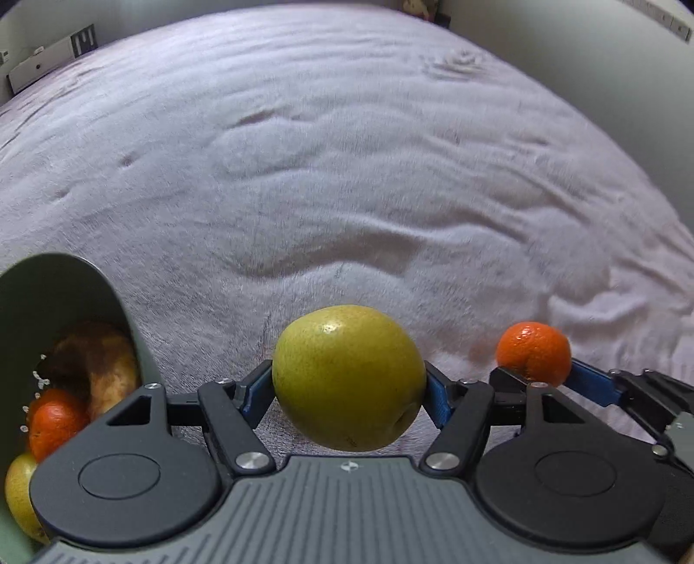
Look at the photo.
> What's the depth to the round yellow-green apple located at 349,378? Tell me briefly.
Maybe 4.3 in.
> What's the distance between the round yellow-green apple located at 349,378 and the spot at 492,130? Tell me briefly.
Roughly 17.0 in.
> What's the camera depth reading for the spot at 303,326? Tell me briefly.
Depth: 4.8 in.
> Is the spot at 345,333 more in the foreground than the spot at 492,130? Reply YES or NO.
YES
